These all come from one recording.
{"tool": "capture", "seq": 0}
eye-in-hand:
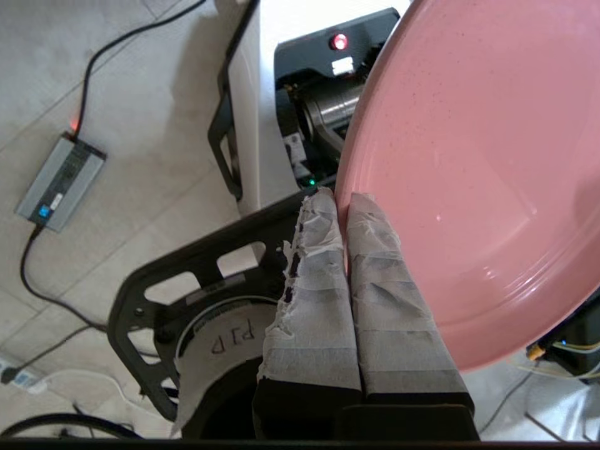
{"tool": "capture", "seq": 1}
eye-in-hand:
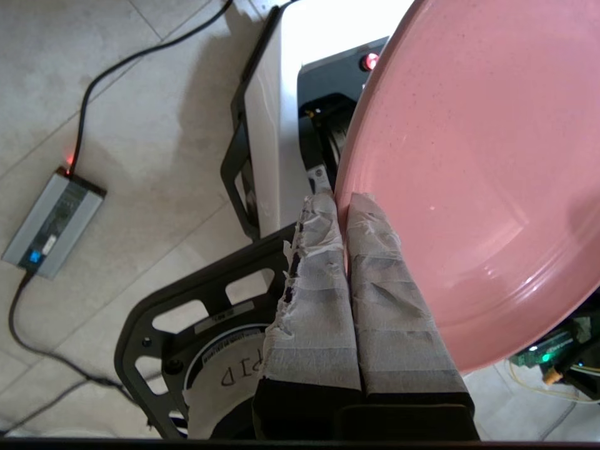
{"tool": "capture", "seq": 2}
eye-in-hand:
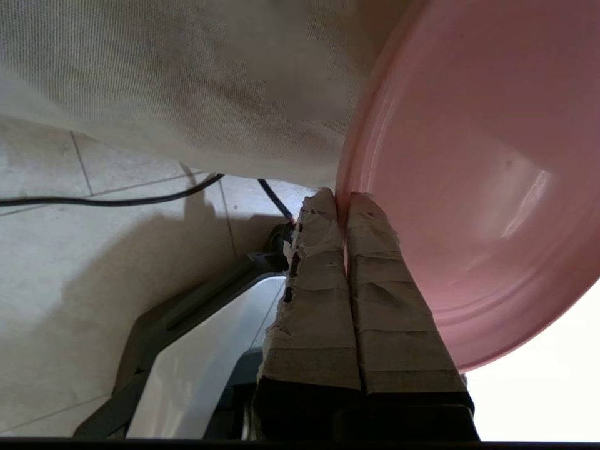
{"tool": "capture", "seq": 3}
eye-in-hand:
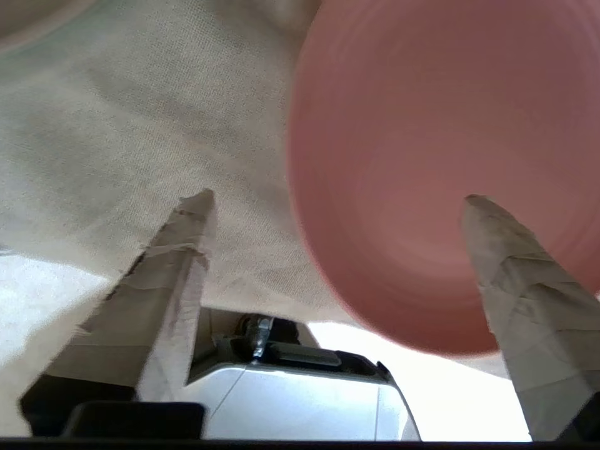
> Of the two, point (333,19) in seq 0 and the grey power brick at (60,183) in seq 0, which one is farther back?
The grey power brick at (60,183) in seq 0.
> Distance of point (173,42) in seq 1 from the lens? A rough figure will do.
78cm.
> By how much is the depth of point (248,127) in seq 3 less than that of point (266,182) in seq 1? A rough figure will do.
55cm.
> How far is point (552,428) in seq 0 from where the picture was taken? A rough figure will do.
205cm.
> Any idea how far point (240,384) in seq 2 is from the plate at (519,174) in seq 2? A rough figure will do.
40cm.
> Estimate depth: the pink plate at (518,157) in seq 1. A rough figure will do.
18cm.
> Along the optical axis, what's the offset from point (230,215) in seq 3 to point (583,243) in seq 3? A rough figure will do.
3cm.
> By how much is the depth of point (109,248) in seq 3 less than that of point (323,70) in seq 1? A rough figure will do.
47cm.
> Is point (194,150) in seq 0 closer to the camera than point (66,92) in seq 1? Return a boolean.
False
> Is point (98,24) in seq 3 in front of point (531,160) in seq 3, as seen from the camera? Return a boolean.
True
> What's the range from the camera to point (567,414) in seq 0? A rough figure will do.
203cm.
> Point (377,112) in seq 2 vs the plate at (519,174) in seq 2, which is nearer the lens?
Point (377,112) in seq 2.
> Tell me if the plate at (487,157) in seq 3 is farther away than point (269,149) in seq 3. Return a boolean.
True
